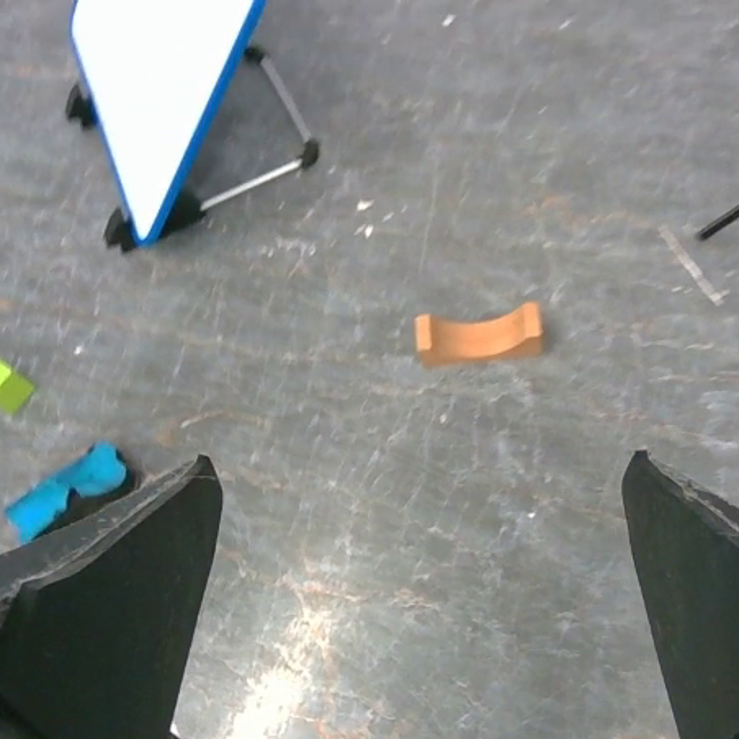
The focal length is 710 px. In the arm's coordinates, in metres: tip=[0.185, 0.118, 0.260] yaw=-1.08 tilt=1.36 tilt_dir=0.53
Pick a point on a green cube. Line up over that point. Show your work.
Green cube: at (2, 388)
Going straight down, the gripper lands at: (498, 641)
Offset right in the image ≈ -0.320 m
Offset up in the image ≈ 0.161 m
Image right, in the arm's axes = (cos(yaw), sin(yaw)) = (cos(-1.08), sin(-1.08)) = (0.471, -0.882)
Image up, in the arm's axes = (-sin(yaw), cos(yaw)) = (0.882, 0.471)
Move = offset right · image right + offset up · image up = -0.320 · (0.471, -0.882) + 0.161 · (0.882, 0.471) = (-0.009, 0.358) m
Target = tip + move = (0.185, 0.118) + (-0.009, 0.358) = (0.176, 0.476) m
Length of the move = √((-0.009)² + 0.358²) = 0.358 m
Lined up before the move (within 0.02 m)? 0.358 ≥ 0.02, so no
